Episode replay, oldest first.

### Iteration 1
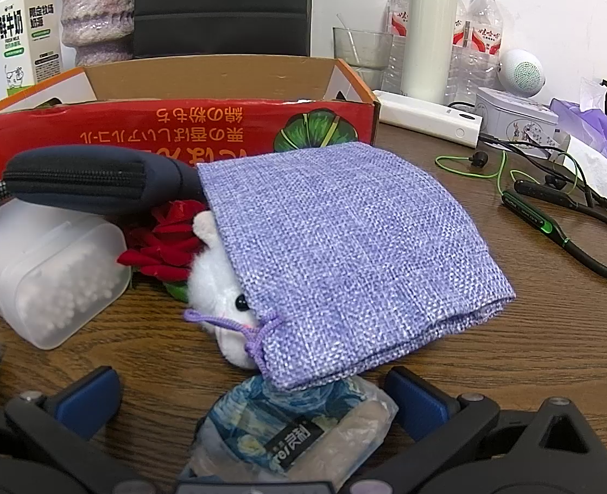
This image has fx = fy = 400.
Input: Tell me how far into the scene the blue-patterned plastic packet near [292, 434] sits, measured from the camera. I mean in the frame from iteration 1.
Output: 11 cm

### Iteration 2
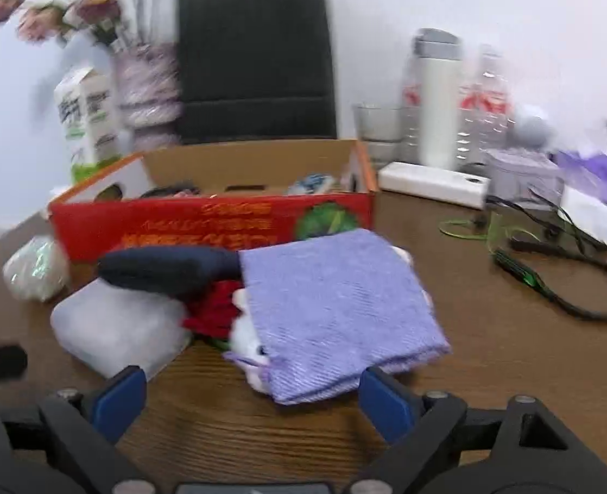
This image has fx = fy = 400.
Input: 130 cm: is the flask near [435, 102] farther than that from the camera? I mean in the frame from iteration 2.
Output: no
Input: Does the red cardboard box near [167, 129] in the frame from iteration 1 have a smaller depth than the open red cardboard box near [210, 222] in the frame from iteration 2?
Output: yes
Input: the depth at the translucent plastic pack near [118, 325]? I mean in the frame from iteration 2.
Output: 23 cm
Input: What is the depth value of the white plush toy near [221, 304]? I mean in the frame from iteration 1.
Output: 14 cm
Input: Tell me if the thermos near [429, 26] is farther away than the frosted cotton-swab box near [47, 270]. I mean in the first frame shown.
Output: yes
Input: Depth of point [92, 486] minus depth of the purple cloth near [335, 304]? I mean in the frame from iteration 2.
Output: -16 cm
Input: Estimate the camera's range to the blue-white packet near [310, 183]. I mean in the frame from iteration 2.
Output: 51 cm
